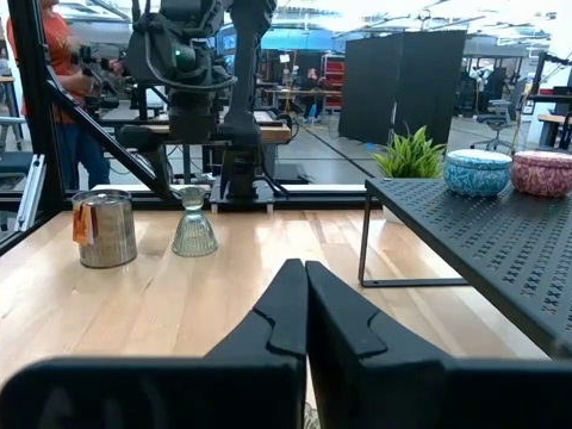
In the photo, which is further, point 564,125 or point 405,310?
point 564,125

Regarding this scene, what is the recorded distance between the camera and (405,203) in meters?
0.38

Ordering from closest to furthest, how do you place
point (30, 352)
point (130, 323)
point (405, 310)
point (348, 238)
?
point (30, 352), point (130, 323), point (405, 310), point (348, 238)

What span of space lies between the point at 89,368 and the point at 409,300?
474 millimetres

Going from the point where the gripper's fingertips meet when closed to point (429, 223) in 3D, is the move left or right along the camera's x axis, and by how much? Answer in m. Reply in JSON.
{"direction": "right", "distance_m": 0.112}

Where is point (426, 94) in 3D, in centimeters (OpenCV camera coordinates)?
(152.6, -130.8, 428.3)

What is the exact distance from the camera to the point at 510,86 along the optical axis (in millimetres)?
4334

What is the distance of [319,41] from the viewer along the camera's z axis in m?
4.40

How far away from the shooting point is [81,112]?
2.178 feet

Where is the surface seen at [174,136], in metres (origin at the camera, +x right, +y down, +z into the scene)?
(-0.150, -0.105, 0.514)

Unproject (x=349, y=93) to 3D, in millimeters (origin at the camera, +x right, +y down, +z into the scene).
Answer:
(748, -1426, 4603)

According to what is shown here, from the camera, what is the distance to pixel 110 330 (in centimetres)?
38.9

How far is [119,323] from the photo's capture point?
15.78 inches

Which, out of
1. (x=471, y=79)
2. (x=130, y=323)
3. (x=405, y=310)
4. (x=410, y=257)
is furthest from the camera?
(x=471, y=79)

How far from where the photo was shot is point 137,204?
0.74 meters

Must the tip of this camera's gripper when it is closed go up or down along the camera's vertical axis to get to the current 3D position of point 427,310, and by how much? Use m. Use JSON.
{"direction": "down", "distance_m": 0.092}

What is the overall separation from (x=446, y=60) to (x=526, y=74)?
35.03 inches

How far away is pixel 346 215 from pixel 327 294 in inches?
26.79

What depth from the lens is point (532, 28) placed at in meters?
4.06

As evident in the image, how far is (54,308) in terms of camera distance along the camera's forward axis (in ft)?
1.38

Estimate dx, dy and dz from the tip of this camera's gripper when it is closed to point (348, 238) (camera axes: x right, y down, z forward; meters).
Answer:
(0.096, 0.021, 0.535)

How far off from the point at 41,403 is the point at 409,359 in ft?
0.16

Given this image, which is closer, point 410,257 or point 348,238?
point 410,257

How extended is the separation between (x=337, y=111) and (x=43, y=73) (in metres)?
4.35

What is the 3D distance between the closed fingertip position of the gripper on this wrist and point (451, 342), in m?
0.35

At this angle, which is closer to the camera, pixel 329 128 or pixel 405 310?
pixel 405 310

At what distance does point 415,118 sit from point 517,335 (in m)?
4.33
